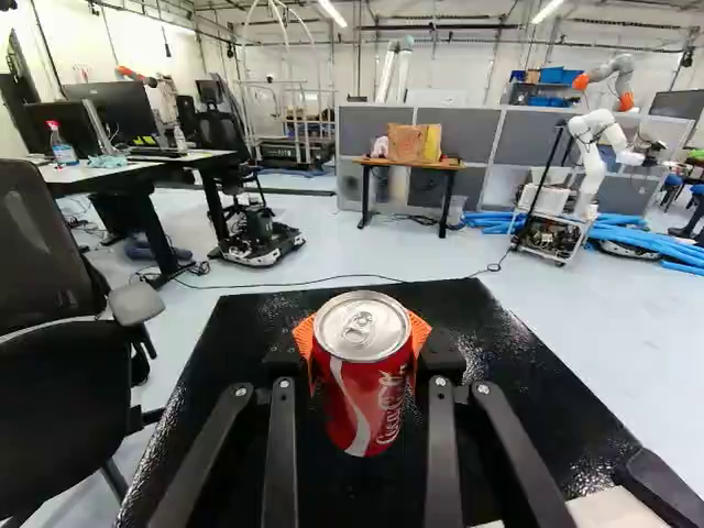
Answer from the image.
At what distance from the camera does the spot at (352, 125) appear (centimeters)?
274.3 cm

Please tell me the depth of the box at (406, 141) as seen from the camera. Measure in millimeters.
2114 mm

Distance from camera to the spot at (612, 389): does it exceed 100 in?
No

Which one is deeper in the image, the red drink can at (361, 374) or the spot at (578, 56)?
The spot at (578, 56)

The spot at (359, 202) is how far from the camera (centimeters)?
335.1 cm

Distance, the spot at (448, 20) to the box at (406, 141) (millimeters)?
5949 mm

